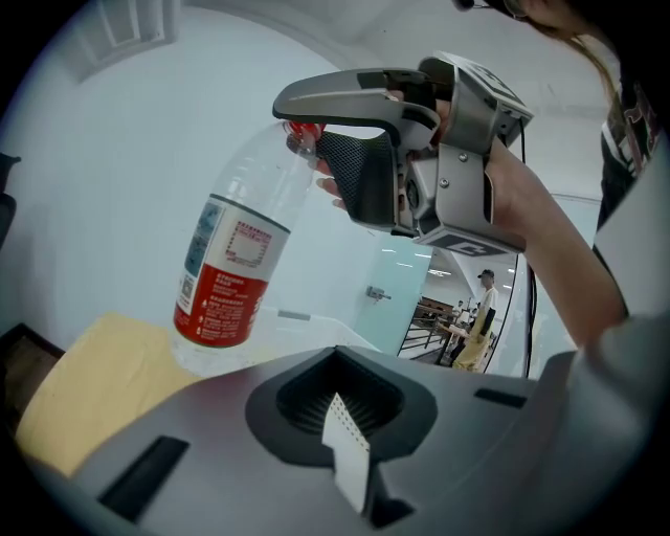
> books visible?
no
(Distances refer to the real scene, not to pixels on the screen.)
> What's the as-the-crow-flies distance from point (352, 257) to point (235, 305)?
98.1 cm
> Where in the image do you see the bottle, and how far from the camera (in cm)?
(230, 273), 10.2 cm
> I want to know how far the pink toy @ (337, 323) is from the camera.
no pink toy in this image
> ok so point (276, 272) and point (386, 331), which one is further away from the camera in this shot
point (386, 331)
